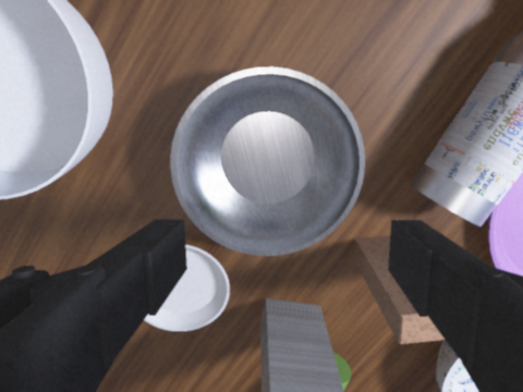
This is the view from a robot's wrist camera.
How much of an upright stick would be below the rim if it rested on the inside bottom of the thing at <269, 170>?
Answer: 25 mm
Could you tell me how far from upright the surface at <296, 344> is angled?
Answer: 0 degrees
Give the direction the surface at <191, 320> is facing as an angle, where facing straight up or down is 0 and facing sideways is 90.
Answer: 49 degrees
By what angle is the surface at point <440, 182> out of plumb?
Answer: 33 degrees
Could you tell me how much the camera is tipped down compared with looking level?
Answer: 71 degrees
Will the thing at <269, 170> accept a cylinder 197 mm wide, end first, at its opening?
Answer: No
